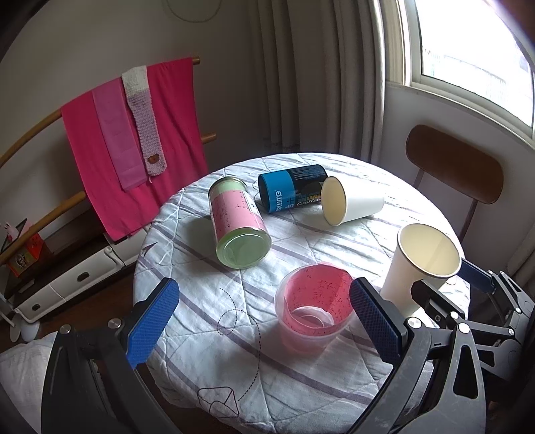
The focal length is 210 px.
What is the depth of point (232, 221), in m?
0.230
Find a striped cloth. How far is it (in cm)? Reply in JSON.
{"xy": [220, 358], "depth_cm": 16.5}
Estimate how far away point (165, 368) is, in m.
0.155
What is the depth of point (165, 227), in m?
0.331
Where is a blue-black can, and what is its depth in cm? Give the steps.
Pixel: (287, 189)
Endpoints: (290, 168), (297, 206)
Size in the image = √((297 − 290)² + (206 − 168)²) = 39 px
Real size ≈ 6.0 cm
Depth = focal length × real size ÷ size in the image = 210 × 6.0 ÷ 39 = 32.3 cm
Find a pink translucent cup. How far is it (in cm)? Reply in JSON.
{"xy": [313, 305], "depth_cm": 19.8}
